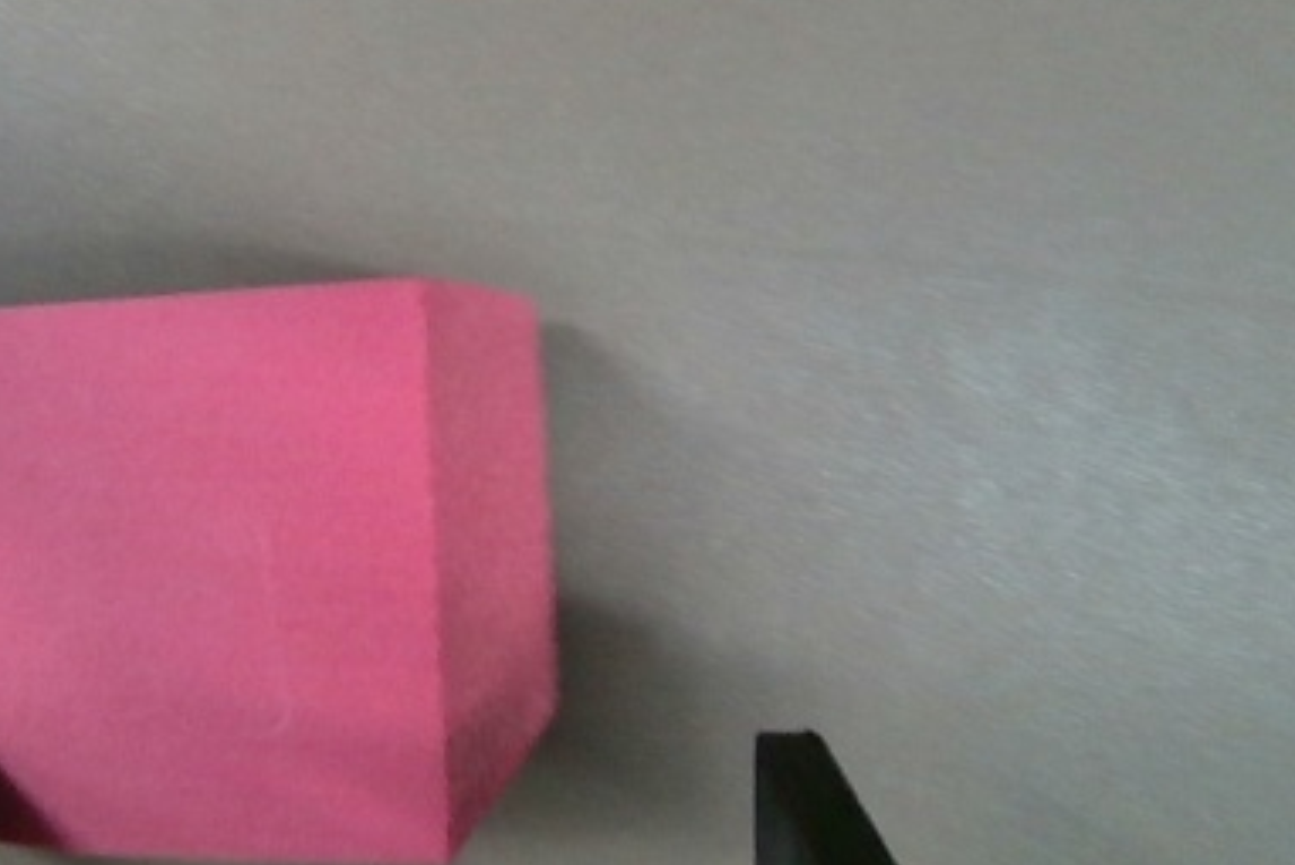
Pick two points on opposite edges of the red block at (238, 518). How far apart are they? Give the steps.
Physical size ≈ 5.9 cm
Opposite edges: (230, 292), (252, 858)
Size in pixels = √((252 − 230)² + (858 − 292)²) = 566 px
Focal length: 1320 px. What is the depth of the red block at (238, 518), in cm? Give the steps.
Distance from the camera = focal length × physical size ÷ size in pixels = 1320 × 5.9 ÷ 566 = 13.8 cm
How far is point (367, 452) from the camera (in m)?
0.138
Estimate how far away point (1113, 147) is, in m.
0.196
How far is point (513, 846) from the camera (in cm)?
19.5
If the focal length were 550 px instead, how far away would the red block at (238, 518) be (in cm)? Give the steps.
Distance from the camera = focal length × physical size ÷ size in pixels = 550 × 5.9 ÷ 566 = 5.7 cm
